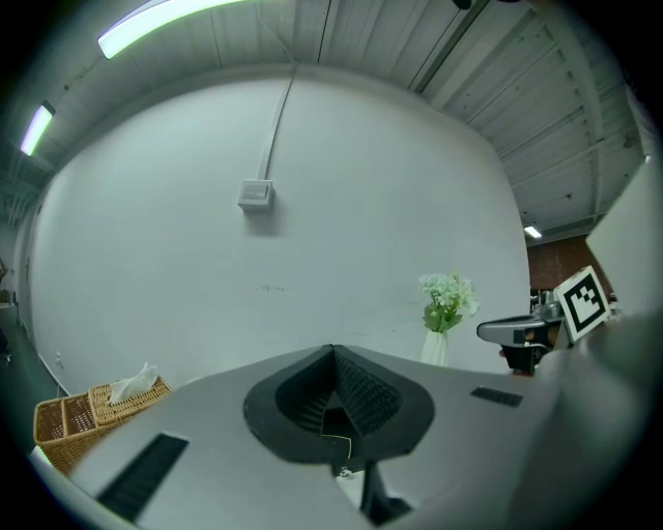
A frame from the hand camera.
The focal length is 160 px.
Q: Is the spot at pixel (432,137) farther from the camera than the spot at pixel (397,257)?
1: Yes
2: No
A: 1
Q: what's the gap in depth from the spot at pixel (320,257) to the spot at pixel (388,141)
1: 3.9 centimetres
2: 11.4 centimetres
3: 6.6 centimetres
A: 2
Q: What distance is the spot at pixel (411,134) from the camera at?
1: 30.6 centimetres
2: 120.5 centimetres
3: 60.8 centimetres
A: 3
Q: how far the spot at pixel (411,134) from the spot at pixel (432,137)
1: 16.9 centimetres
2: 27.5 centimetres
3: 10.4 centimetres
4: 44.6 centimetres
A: 1
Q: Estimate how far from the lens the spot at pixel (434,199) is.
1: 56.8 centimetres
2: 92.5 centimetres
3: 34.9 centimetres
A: 1
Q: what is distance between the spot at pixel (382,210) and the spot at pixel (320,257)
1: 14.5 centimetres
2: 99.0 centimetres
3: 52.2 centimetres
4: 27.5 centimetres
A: 4
